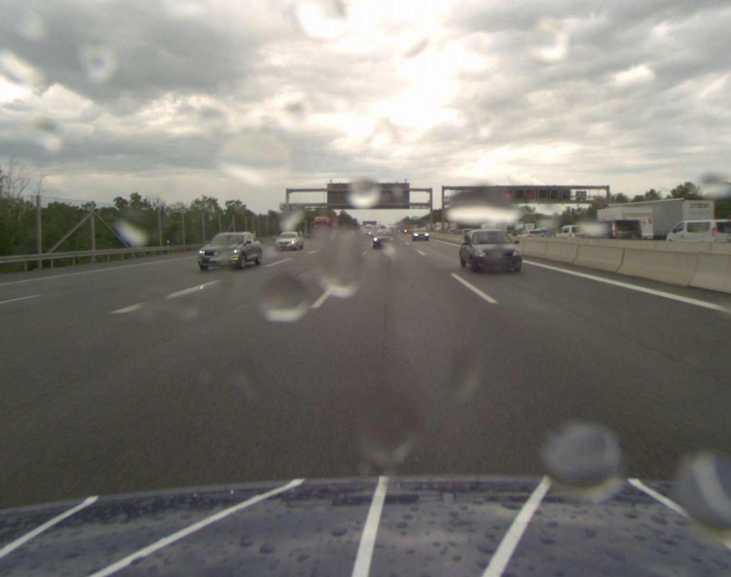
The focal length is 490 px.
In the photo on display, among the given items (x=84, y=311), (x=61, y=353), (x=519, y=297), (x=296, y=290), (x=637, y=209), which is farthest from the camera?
(x=637, y=209)

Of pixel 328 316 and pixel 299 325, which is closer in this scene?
pixel 299 325

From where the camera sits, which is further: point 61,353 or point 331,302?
point 331,302

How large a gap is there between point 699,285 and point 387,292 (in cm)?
692

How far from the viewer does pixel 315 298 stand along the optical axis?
1186cm

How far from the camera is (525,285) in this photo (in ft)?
40.8

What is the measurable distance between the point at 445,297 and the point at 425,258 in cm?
1173

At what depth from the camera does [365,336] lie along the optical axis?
7.48 meters

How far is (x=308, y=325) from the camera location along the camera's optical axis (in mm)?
8608

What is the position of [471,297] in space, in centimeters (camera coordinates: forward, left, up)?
(1059, -233, -17)

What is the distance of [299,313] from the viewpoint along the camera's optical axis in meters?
9.83

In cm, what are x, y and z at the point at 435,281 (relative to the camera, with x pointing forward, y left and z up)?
(1372, -200, 23)

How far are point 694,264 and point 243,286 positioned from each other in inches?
467

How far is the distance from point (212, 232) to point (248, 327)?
5558cm

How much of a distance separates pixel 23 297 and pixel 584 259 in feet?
57.5

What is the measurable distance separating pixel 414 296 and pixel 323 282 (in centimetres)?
459

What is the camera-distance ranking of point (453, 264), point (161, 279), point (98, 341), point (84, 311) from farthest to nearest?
point (453, 264)
point (161, 279)
point (84, 311)
point (98, 341)

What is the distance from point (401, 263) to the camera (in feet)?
66.8

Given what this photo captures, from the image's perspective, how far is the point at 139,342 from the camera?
7.82 m

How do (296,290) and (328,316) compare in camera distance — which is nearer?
(328,316)

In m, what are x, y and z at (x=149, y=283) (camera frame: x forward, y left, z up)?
(15.83, 6.79, 0.22)

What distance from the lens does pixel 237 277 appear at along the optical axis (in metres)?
17.8

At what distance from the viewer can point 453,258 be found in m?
21.6
